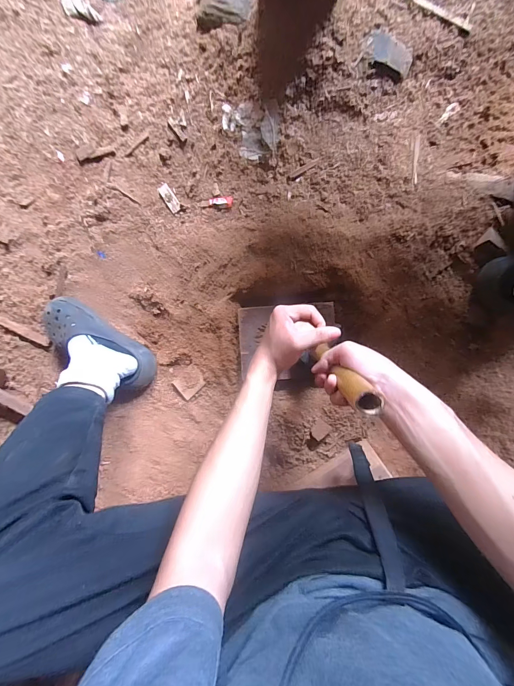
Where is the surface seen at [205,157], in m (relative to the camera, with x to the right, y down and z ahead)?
(-0.103, -0.371, 0.634)

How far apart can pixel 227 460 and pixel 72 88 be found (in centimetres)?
84.1

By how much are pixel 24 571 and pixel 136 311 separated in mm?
478

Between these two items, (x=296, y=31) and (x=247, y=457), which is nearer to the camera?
(x=247, y=457)

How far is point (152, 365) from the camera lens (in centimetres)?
65.4

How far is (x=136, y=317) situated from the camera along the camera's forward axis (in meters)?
0.678

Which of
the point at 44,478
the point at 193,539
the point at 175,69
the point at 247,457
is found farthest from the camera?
the point at 175,69

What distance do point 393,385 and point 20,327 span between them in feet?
2.553

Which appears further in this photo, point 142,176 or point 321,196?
point 142,176

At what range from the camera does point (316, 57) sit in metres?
0.560

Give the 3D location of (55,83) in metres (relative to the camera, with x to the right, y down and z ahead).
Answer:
(-0.435, -0.559, 0.683)

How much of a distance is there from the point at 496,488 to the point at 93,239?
0.774 m

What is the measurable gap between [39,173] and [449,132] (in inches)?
33.13

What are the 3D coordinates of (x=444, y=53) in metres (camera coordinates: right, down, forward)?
(0.341, -0.525, 0.574)

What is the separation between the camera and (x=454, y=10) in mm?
575

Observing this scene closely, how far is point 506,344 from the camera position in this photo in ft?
1.868

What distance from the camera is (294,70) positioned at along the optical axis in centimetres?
57.4

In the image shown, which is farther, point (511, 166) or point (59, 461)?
point (511, 166)

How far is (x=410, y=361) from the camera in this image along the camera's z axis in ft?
1.936

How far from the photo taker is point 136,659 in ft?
0.677

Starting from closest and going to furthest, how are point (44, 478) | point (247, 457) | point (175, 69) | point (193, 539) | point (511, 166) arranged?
point (193, 539) → point (247, 457) → point (44, 478) → point (511, 166) → point (175, 69)

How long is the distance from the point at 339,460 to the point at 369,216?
467mm

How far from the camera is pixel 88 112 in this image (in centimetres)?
67.9
